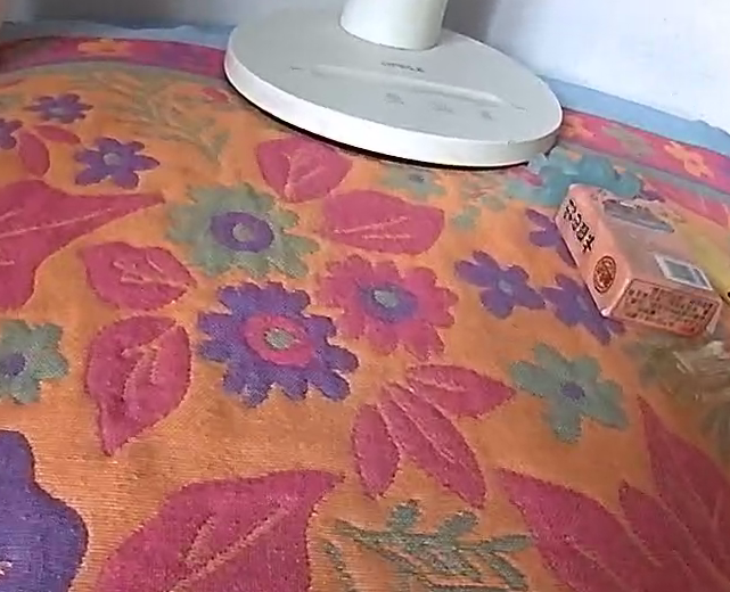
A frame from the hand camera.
How far back from the lens is the spot at pixel column 286, row 271?
Answer:
7.9 in.
How much more depth does the spot at pixel column 423, row 63 have than the spot at pixel column 548, row 373?
Answer:
5.3 in.
Estimate the camera's range to the spot at pixel column 714, row 276.
Answer:
9.9 in.
How much is the distance from the spot at pixel column 286, row 271 to the spot at pixel column 108, row 186?
Answer:
2.8 in.
Work out how far the spot at pixel column 108, row 186 is from the camera's viewpoint.
Answer:
8.6 in.
Please verify whether the lens is less than 10 in from the spot at pixel column 87, row 581.
Answer:
Yes.
Depth estimate for the spot at pixel column 444, row 565, please.
Answer:
5.3 in.
